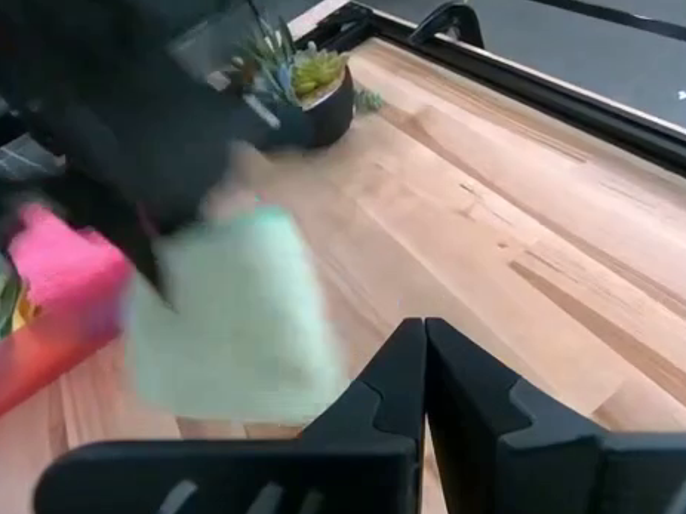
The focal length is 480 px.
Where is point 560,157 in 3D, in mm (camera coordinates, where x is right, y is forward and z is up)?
(185, 393, 84)

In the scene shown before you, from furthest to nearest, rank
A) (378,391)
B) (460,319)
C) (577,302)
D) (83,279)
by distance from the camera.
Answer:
(83,279)
(460,319)
(577,302)
(378,391)

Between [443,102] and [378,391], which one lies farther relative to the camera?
[443,102]

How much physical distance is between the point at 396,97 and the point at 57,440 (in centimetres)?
46.2

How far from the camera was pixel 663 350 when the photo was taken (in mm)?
271

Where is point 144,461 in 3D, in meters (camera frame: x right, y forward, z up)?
(-0.015, 0.036, -0.015)

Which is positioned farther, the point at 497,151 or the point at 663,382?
the point at 497,151

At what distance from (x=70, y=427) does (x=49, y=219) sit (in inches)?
8.32

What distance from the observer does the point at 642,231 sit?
323 mm

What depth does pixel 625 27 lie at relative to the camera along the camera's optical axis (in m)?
1.912

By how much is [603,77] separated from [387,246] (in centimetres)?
181.7

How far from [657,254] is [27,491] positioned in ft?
1.646

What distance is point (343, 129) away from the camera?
1.702 feet

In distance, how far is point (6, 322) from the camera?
440mm

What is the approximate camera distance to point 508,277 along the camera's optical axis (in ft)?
1.123

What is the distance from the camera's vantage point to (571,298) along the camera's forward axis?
1.030 ft

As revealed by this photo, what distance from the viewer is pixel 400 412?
6.3 cm

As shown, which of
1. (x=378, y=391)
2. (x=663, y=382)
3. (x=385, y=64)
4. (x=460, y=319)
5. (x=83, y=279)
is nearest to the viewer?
(x=378, y=391)

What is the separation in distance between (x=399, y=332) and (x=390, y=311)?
27.0 cm

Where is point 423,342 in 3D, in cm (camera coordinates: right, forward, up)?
(1.5, 8.9, -1.6)

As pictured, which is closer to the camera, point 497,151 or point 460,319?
point 460,319

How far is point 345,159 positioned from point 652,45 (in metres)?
1.923

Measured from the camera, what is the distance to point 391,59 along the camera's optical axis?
589mm
